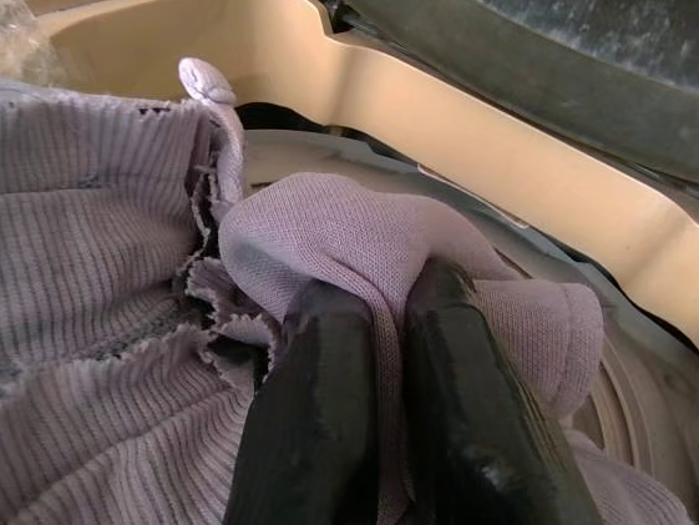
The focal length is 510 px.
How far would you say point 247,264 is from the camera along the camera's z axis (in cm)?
9.3

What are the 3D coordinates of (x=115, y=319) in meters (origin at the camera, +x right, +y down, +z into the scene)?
(-0.045, 0.011, 0.097)

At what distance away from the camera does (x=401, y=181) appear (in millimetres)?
424

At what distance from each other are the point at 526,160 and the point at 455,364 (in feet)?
1.141

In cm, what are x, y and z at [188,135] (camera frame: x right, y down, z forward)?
(-3.4, -2.7, 10.5)

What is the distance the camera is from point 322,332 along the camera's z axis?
67 mm

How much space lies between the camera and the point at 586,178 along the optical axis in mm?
362

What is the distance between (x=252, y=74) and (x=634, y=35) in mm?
276

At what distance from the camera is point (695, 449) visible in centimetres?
32.0

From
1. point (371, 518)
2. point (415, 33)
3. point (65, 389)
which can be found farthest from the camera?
point (415, 33)

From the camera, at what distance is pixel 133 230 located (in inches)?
4.06

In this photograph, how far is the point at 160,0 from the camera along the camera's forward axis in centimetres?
30.0

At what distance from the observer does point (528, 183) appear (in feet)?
1.268

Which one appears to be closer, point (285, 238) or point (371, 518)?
point (371, 518)

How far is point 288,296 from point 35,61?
211mm

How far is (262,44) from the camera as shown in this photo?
0.396 meters

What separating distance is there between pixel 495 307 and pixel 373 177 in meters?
0.340

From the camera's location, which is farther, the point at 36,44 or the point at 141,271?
the point at 36,44

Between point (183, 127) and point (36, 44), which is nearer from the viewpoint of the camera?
point (183, 127)

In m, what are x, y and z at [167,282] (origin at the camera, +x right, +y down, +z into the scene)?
(-0.039, 0.004, 0.108)

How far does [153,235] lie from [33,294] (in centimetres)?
2.6

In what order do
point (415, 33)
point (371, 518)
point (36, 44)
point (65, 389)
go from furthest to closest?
1. point (415, 33)
2. point (36, 44)
3. point (65, 389)
4. point (371, 518)

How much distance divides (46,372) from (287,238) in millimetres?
46
